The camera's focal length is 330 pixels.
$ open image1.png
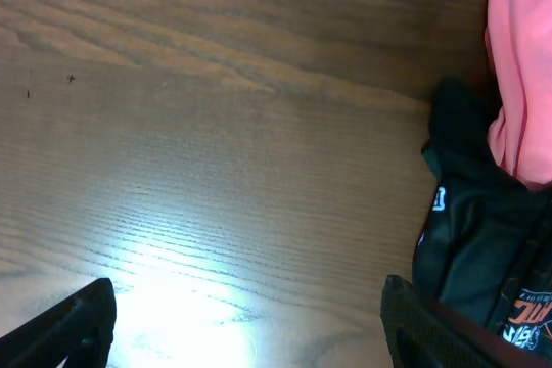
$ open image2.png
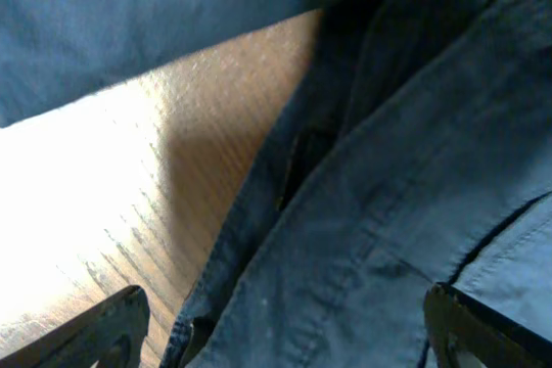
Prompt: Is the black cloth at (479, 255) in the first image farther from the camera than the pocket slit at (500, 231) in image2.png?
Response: yes

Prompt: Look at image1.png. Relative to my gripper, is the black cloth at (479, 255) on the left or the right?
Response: right

